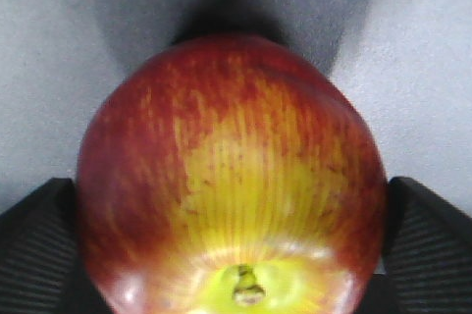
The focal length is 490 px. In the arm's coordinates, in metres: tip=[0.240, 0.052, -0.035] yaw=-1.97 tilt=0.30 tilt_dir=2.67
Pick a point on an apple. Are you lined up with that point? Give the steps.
Apple: pixel (233, 181)
Spot straight below the gripper: (230, 220)
Error right in the picture ~ 0.000 m
Error up in the picture ~ 0.028 m
Picture right, in the arm's axes = (cos(yaw), sin(yaw)) = (cos(-1.97), sin(-1.97)) = (-0.389, -0.921)
Picture up, in the arm's axes = (-sin(yaw), cos(yaw)) = (0.921, -0.389)
Move = error right * picture right + error up * picture up = 0.000 * (-0.389, -0.921) + 0.028 * (0.921, -0.389) = (0.026, -0.011) m
Goal = tip + move = (0.240, 0.052) + (0.026, -0.011) = (0.266, 0.041) m
Length of the move = sqrt(0.026**2 + (-0.011)**2) = 0.028 m
Lined up (within 0.02 m)? 0.028 >= 0.02, so no
